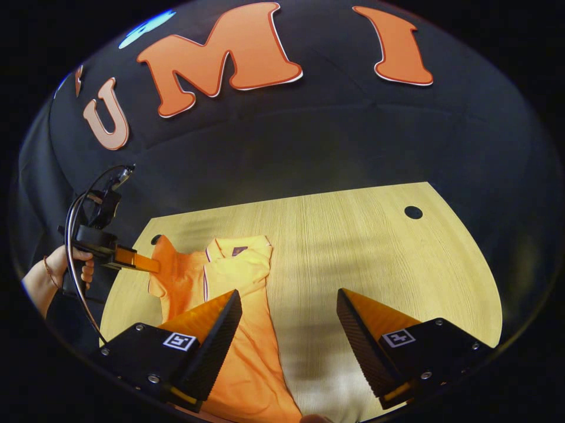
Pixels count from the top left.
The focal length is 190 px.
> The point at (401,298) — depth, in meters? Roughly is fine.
The point at (401,298) sits about 0.27 m away.
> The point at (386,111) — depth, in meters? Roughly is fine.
The point at (386,111) sits about 0.33 m away.
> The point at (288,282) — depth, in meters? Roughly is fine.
The point at (288,282) sits about 0.37 m away.
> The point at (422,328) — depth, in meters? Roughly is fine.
The point at (422,328) sits about 0.06 m away.
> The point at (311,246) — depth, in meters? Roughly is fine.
The point at (311,246) sits about 0.43 m away.
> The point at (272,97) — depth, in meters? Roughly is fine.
The point at (272,97) sits about 0.34 m away.
